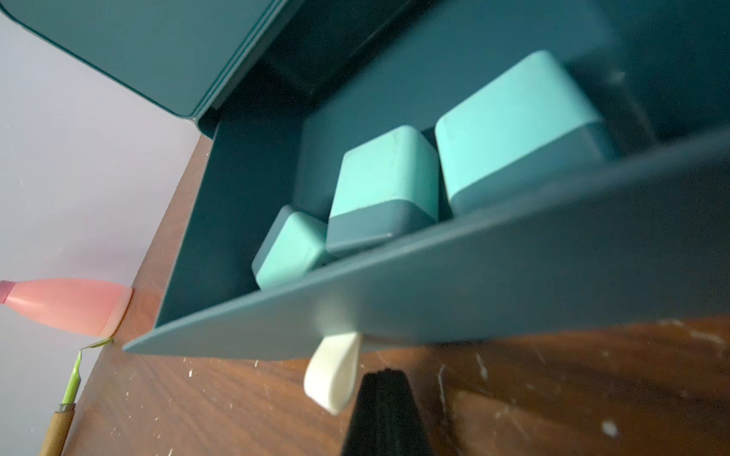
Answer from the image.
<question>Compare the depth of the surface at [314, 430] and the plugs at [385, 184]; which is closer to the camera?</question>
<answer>plugs at [385, 184]</answer>
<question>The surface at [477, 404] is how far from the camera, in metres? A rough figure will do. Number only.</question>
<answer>0.09</answer>
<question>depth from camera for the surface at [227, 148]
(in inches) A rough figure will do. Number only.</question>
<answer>7</answer>
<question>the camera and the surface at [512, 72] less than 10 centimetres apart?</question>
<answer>yes</answer>
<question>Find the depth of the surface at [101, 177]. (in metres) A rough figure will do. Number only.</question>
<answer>0.59</answer>
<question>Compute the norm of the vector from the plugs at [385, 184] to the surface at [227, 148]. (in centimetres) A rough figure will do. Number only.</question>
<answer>12</answer>
